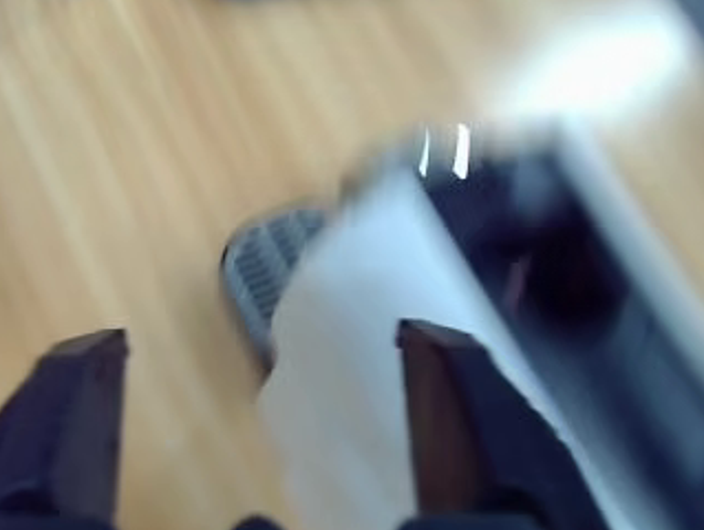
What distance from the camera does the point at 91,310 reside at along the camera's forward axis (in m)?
0.36

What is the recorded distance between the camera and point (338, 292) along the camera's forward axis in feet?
0.64

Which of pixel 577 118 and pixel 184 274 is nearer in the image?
pixel 184 274

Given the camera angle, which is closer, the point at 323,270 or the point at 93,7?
the point at 323,270

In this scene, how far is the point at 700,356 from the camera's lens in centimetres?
18.6

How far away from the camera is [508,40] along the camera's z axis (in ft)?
1.64

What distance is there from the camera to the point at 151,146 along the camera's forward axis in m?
0.40

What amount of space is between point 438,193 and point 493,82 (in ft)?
1.07

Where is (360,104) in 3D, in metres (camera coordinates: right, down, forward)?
(0.004, -0.102, 0.451)

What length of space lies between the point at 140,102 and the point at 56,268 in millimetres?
119

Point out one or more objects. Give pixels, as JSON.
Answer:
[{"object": "machine", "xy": [413, 356]}]

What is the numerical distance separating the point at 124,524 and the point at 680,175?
429 mm

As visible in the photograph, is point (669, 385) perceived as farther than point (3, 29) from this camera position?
No

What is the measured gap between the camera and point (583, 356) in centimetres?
17.5

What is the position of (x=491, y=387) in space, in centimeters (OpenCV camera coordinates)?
(1.9, 1.7, 9.2)

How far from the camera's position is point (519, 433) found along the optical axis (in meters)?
0.08

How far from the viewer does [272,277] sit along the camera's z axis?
373 mm

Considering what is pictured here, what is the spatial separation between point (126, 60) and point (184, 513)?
28.0 centimetres
